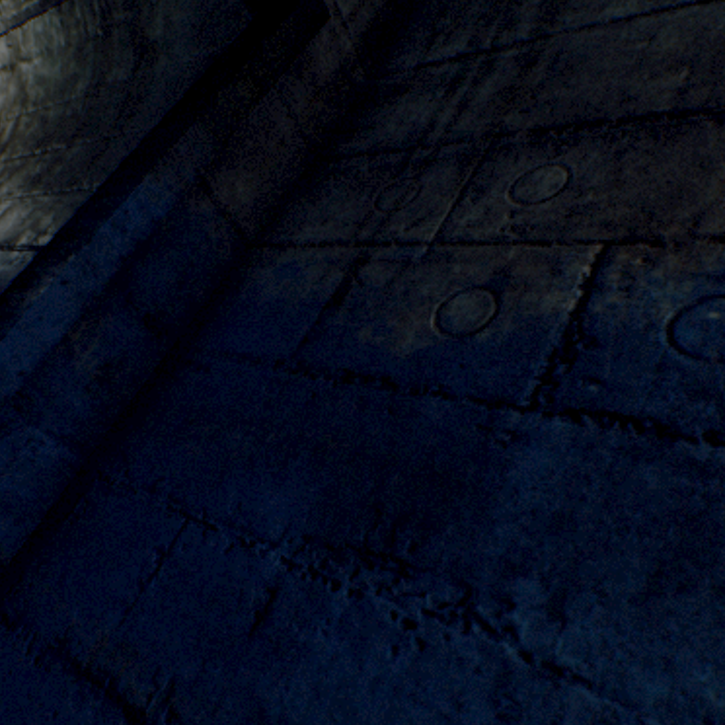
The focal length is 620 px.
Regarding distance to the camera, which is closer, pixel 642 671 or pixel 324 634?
pixel 642 671

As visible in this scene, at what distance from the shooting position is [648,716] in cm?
61

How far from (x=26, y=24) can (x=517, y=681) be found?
4.18 metres

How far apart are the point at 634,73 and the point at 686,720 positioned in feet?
3.91

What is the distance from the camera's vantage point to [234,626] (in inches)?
34.3

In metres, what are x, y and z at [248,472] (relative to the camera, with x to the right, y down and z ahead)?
(-0.20, 0.19, 1.06)

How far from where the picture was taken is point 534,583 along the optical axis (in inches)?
29.0

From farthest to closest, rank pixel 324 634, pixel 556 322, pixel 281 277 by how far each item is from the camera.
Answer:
1. pixel 281 277
2. pixel 556 322
3. pixel 324 634

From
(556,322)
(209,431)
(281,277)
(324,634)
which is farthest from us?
(281,277)

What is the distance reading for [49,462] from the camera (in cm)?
124

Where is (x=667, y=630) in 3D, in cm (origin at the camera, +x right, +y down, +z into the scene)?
(32, 28, 65)

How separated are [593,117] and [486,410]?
71 centimetres

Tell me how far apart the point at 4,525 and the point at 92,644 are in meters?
0.37

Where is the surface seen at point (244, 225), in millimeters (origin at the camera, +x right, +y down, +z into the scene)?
(-301, -338, 1581)

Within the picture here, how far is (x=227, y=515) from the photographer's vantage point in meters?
1.02

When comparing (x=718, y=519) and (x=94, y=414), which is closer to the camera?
(x=718, y=519)

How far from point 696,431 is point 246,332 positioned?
88cm

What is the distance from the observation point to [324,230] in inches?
58.0

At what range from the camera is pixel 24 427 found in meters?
1.19

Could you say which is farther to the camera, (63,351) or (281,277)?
(281,277)

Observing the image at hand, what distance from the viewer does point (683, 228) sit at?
100 centimetres

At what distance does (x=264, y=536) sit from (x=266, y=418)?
0.25 m

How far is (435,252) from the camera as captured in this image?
1236 mm
